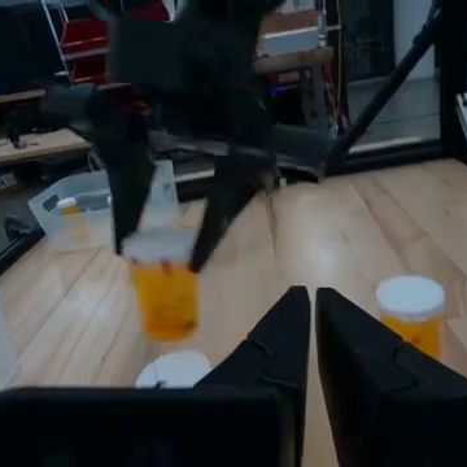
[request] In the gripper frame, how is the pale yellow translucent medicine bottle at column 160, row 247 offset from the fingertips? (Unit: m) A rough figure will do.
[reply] It's 0.08 m left, 0.04 m down and 0.14 m forward.
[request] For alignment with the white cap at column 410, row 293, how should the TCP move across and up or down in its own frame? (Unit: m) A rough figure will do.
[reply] To line the gripper up with the white cap at column 410, row 293 in its own frame, it should move 0.08 m right and 0.08 m down.
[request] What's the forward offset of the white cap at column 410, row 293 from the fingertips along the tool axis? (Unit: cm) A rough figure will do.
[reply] That'd be 16 cm.
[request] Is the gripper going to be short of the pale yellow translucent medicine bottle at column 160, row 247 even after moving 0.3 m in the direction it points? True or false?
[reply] False.
